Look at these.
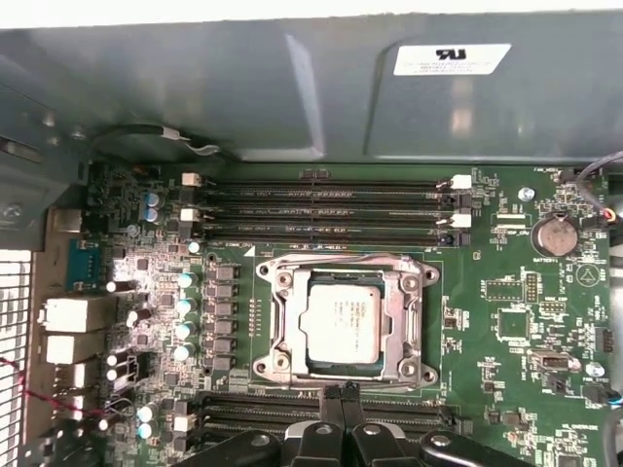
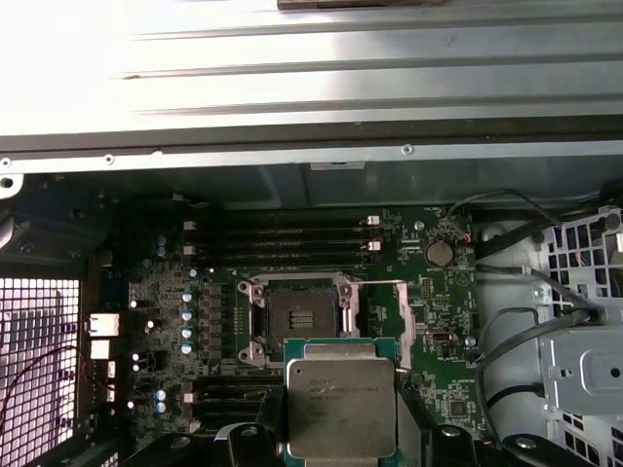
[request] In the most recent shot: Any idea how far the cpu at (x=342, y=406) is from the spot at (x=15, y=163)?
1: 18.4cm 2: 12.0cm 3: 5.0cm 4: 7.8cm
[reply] 1
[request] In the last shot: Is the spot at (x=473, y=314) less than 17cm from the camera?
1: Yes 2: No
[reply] 2
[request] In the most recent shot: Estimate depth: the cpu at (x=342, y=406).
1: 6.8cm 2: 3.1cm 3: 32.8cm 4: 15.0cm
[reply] 4
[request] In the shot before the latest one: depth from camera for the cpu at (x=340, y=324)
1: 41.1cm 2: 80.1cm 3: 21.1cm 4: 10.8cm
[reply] 3
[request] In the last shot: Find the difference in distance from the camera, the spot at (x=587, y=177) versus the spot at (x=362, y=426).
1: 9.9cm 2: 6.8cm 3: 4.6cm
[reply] 1
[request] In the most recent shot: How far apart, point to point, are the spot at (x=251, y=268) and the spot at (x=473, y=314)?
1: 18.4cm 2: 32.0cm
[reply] 1
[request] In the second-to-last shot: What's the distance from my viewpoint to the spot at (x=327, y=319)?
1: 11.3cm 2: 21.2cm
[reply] 2
